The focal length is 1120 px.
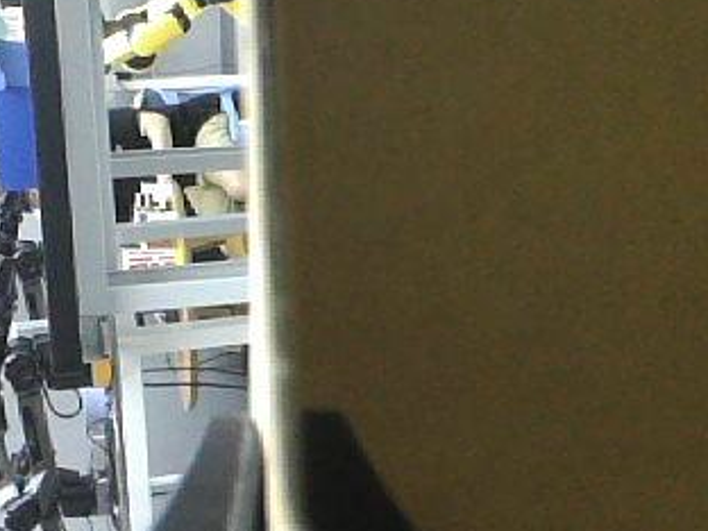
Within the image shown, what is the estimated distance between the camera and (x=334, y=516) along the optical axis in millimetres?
94

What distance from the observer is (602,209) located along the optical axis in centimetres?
14.3

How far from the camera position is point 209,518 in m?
0.094

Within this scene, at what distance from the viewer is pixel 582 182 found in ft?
0.463

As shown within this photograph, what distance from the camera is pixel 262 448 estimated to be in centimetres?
10.7
